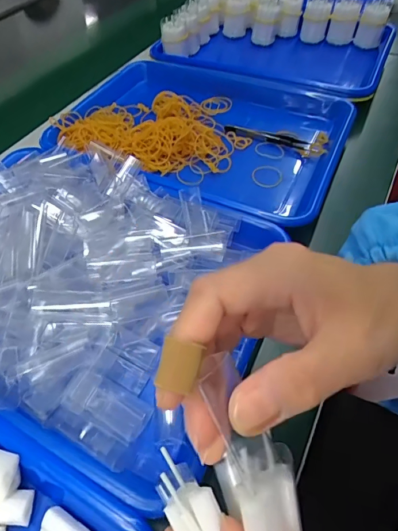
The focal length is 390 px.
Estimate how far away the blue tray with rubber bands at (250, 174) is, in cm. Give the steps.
Edge pixels: (71, 109), (326, 195)
Physical size: about 33.8 cm
Apparent size = sqrt((326 - 71)^2 + (195 - 109)^2) = 269 px
Distance = focal length * physical size / apparent size = 390 * 33.8 / 269 = 49.0 cm
